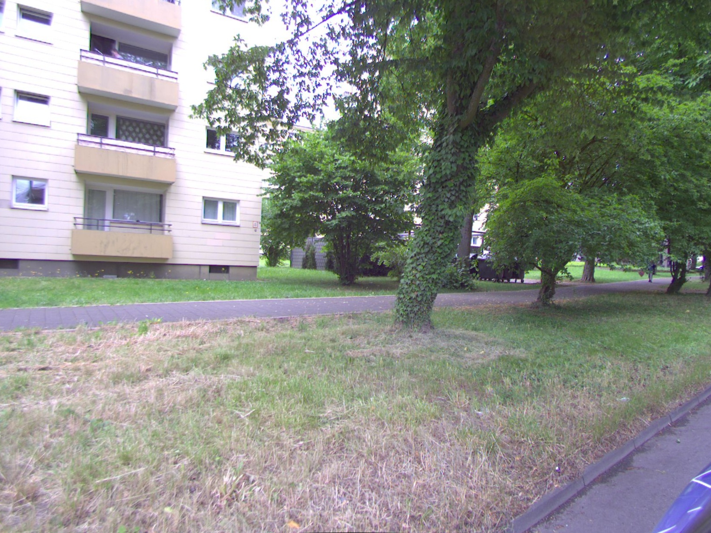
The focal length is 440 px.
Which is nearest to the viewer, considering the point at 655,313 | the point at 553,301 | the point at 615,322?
the point at 615,322

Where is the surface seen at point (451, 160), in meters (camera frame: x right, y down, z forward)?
(1.23, -1.31, 5.66)

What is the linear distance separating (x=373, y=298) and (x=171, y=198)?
9.12m

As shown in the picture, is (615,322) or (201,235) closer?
(615,322)

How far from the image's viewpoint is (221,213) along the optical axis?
17.4 meters

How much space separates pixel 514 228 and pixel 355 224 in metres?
7.48

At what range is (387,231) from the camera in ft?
61.4

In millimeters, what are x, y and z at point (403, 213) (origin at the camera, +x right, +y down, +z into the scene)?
(698, -737, 6435)

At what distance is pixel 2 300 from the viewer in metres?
8.66

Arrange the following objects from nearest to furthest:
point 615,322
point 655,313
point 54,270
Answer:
point 615,322
point 655,313
point 54,270

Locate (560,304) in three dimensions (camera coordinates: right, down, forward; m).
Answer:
(5.51, 0.99, 11.91)

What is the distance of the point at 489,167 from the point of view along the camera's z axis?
451 inches

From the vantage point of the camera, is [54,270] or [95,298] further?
[54,270]

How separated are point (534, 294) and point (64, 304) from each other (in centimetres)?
1352

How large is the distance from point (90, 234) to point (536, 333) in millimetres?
13826

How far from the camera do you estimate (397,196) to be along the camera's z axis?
20.7ft

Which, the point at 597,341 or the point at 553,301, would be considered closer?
the point at 597,341

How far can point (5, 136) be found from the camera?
45.3 ft

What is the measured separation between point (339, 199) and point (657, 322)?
9545 millimetres

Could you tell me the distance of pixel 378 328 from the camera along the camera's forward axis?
6.94 meters

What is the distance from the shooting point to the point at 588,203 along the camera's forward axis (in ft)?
30.0

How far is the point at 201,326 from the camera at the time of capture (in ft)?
23.2

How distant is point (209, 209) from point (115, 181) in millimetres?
3447
